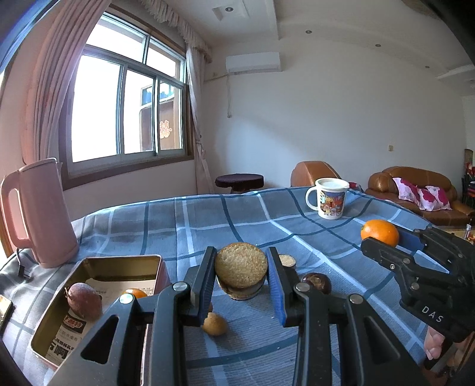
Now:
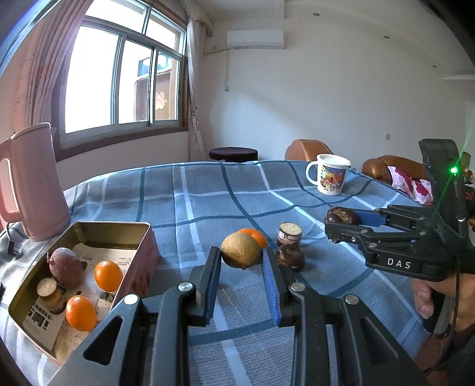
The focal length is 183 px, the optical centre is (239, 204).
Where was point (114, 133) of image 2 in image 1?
[121, 163]
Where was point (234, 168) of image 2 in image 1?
[234, 200]
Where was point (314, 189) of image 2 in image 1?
[314, 215]
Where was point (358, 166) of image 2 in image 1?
[363, 182]
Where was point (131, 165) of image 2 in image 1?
[137, 198]
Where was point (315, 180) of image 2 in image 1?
[315, 205]
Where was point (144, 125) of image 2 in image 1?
[150, 154]
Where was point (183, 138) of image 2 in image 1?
[189, 166]
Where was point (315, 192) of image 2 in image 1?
[315, 218]
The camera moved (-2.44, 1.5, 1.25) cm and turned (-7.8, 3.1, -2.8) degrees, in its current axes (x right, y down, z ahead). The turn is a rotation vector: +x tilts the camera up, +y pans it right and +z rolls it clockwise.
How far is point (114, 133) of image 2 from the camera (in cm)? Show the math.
Match in image 1: (121, 163)
Lens distortion: too large to triangulate
Depth by eye ≈ 112.0 cm
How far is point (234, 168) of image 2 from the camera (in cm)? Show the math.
Match in image 1: (234, 200)
Lens distortion: small
With the camera's turn undone = (234, 200) rotated by (7.8, -3.1, 2.8) degrees = (225, 174)
Disparity in x = 225 − 234 = -9 px, too small to triangulate
Depth by eye ≈ 47.3 cm
